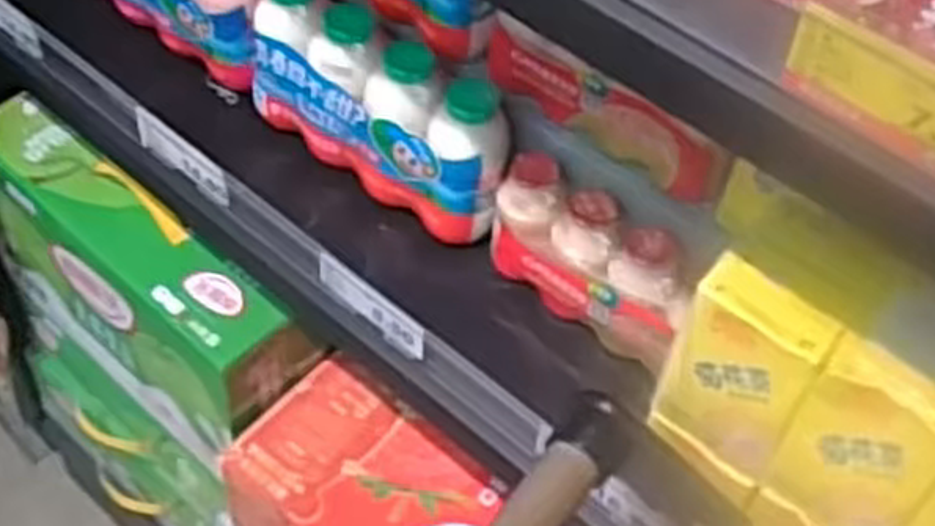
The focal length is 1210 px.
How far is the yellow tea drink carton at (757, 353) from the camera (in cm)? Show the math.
Edges: (786, 286), (695, 452)
True span ≈ 9.2 cm
Span in the image = √((786 − 695)² + (452 − 286)²) = 189 px
Depth = focal length × true span / span in the image = 1210 × 9.2 / 189 = 58.9 cm
